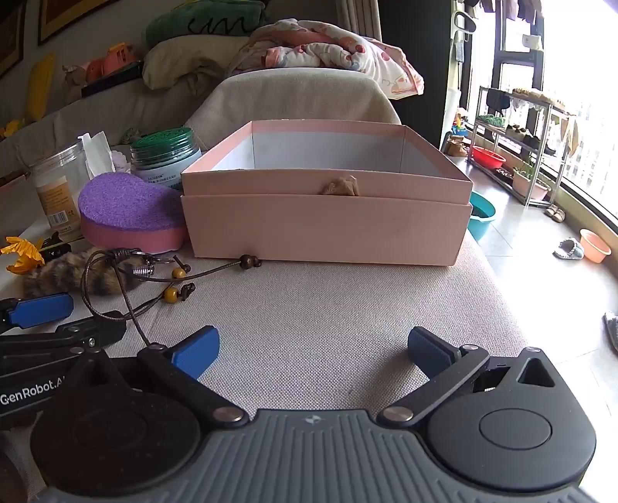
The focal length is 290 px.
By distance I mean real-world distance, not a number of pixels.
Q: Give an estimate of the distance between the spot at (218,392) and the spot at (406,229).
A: About 0.150 m apart.
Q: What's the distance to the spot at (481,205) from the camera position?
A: Maybe 1.218 m.
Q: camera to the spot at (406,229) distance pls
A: Maybe 0.183 m.
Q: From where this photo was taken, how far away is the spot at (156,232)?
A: Maybe 0.189 m.
